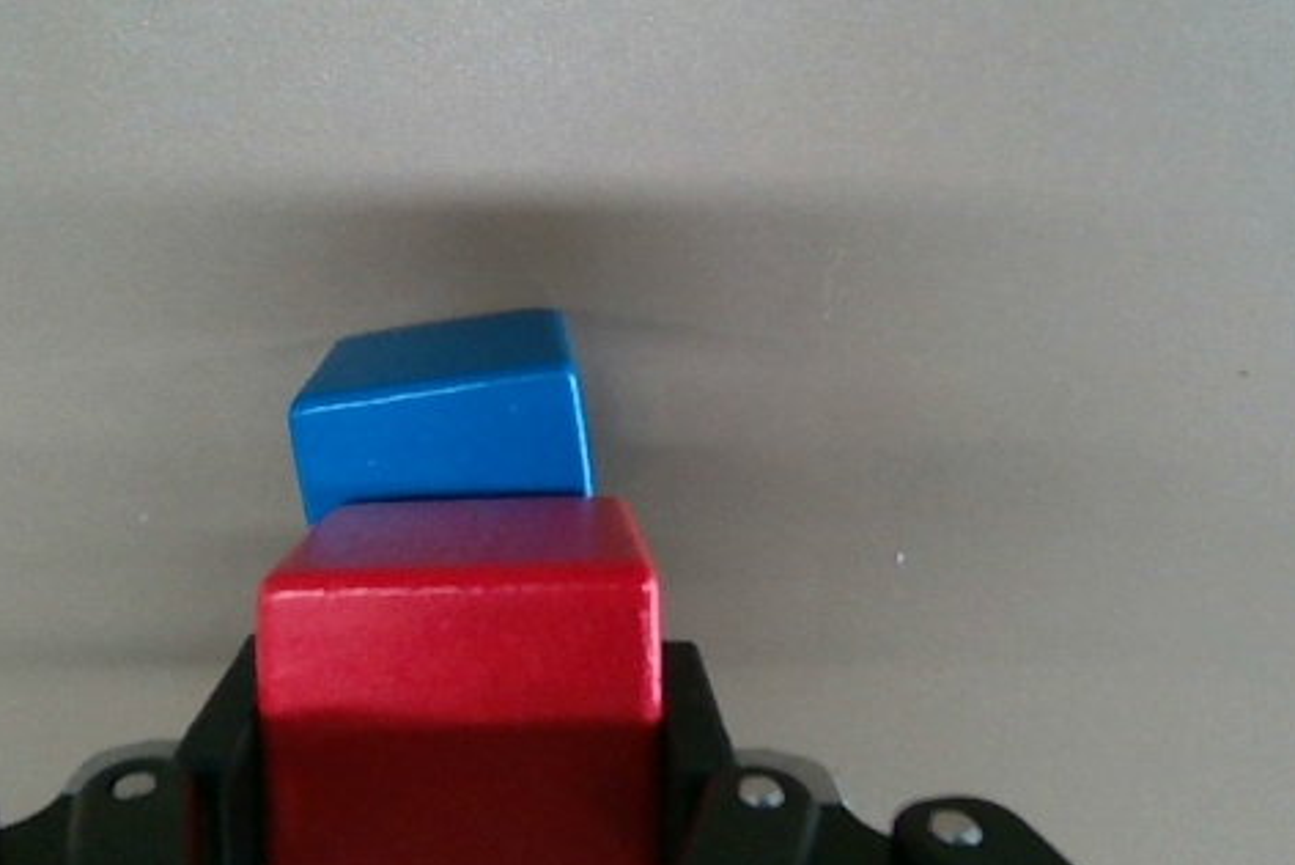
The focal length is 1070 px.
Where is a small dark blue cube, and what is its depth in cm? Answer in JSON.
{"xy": [440, 416], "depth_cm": 17.8}
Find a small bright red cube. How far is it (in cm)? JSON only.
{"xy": [459, 704], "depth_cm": 13.1}
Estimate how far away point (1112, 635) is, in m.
0.24
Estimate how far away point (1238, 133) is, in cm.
22.2
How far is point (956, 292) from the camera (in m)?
0.23
